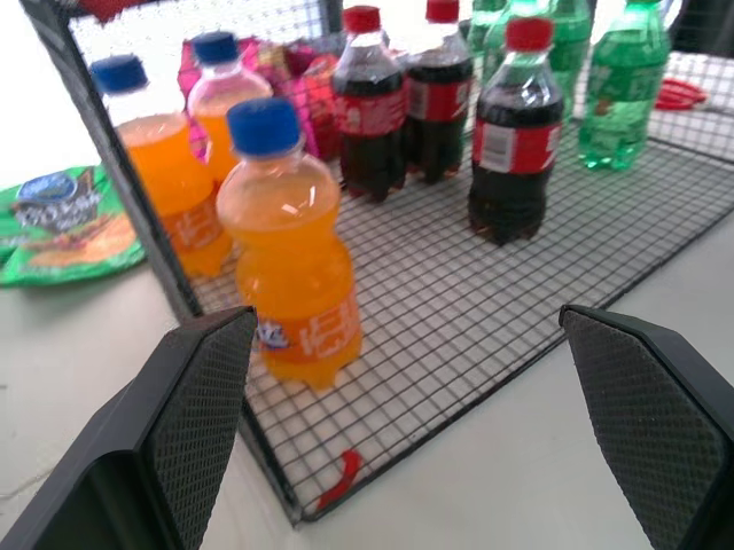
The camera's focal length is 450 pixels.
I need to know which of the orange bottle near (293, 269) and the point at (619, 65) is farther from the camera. The point at (619, 65).
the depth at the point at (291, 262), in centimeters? 20.9 centimeters.
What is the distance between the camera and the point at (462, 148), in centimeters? 42.9 centimeters.
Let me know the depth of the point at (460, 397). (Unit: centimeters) 25.7 centimeters.
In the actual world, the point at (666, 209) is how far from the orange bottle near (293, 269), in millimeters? 338 millimeters.
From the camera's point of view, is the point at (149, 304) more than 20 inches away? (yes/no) No.
